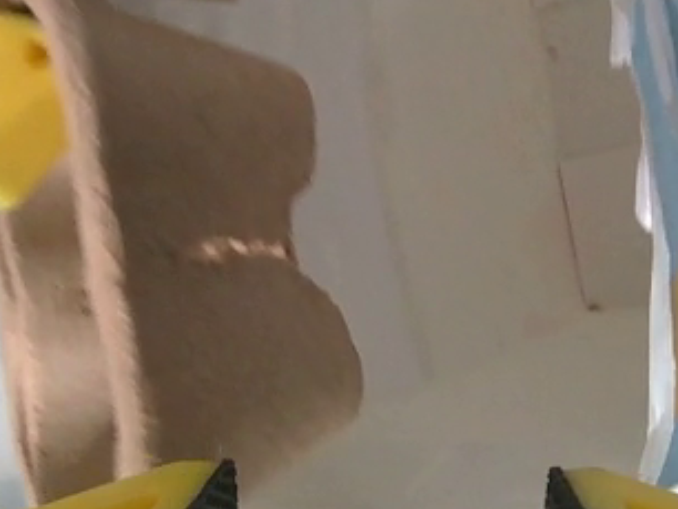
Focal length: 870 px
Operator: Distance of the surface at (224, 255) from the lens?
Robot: 127 millimetres
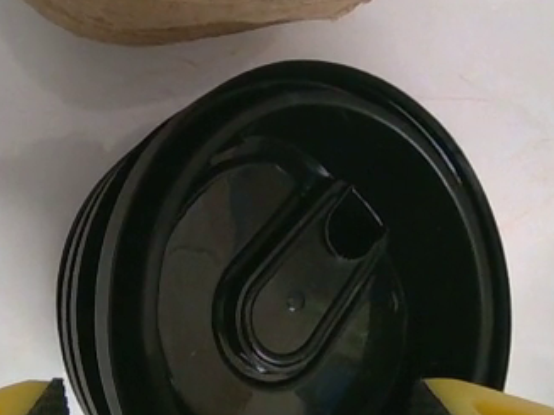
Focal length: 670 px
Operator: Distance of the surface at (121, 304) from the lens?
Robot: 111 millimetres
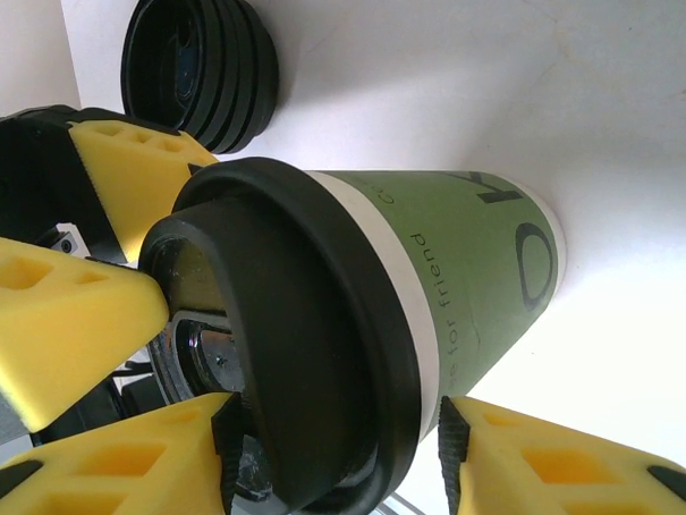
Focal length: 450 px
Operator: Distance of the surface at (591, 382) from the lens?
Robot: 165 millimetres
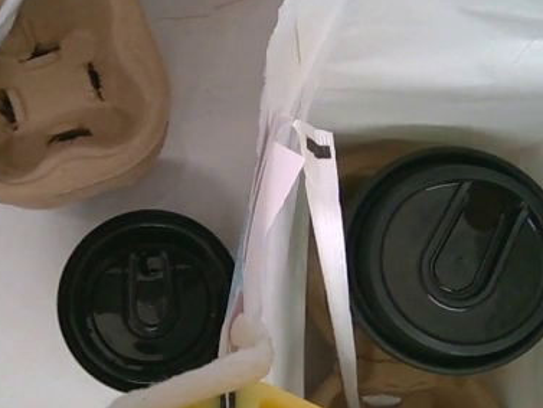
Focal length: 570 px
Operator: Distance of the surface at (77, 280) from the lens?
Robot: 267 millimetres
